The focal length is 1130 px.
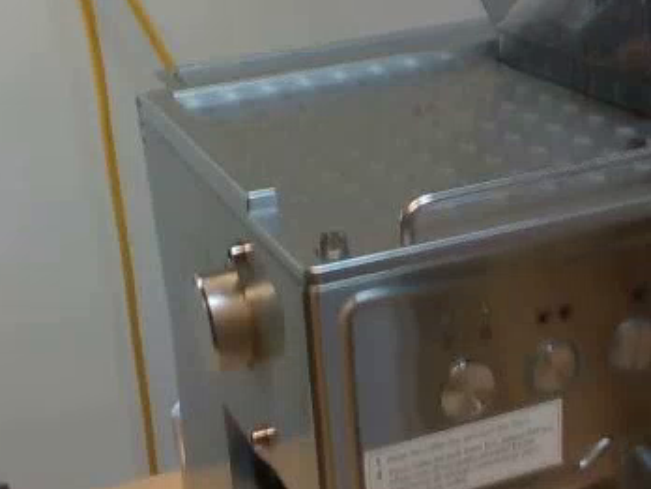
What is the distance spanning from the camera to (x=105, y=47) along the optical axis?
46.38 inches

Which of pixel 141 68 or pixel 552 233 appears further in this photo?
pixel 141 68

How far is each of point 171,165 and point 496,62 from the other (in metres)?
0.156

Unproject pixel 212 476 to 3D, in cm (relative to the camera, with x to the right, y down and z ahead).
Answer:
(-5.2, 10.7, 51.8)

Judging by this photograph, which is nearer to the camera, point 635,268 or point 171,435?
point 635,268

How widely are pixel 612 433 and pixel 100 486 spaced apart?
99.5 cm

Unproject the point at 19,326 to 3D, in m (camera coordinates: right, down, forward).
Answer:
(-0.329, 0.088, 1.207)

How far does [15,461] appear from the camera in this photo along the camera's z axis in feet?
4.049

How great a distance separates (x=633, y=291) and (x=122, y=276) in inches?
37.48

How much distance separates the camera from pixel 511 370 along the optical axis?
349 millimetres

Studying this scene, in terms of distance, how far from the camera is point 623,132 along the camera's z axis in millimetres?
412

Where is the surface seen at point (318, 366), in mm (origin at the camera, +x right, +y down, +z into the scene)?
(-2, 36, 331)

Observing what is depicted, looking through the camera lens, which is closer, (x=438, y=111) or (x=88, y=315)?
(x=438, y=111)

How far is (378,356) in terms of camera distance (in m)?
0.332

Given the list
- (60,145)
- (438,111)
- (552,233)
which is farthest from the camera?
(60,145)

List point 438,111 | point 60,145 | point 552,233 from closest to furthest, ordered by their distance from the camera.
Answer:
point 552,233, point 438,111, point 60,145

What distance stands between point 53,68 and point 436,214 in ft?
2.935

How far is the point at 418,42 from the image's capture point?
0.558m

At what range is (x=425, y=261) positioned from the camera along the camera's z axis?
32.5 cm

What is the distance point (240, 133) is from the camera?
44.7 cm

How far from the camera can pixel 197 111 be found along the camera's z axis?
48.1 centimetres

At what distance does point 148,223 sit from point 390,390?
0.917 metres

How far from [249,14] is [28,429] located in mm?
513
